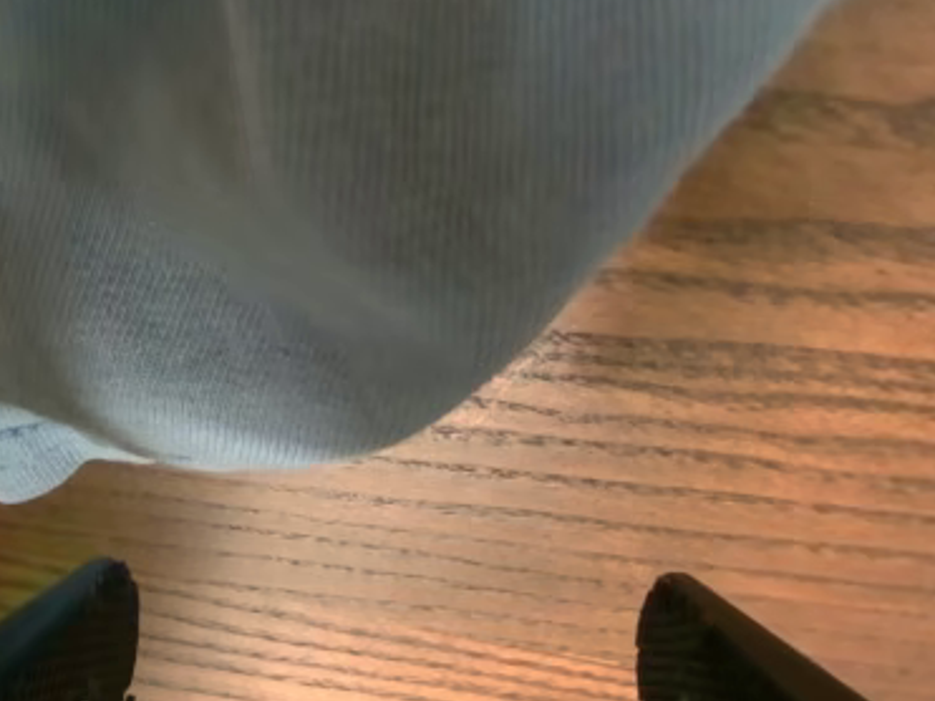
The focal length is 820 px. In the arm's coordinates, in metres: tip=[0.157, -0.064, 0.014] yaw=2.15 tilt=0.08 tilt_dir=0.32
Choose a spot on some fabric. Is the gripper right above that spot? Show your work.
Fabric: at (202, 134)
Where the gripper would land: (391, 442)
Gap right in the picture ~ -0.019 m
Gap up in the picture ~ 0.049 m
Picture right, in the arm's axes = (cos(yaw), sin(yaw)) = (cos(2.15), sin(2.15)) = (-0.547, 0.837)
Picture up, in the arm's axes = (-sin(yaw), cos(yaw)) = (-0.837, -0.547)
Move = gap right * picture right + gap up * picture up = -0.019 * (-0.547, 0.837) + 0.049 * (-0.837, -0.547) = (-0.031, -0.043) m
New position = tip + move = (0.157, -0.064) + (-0.031, -0.043) = (0.126, -0.107) m
Distance to move = sqrt((-0.031)**2 + (-0.043)**2) = 0.053 m
Lined up (within 0.02 m)? 0.053 >= 0.02, so no
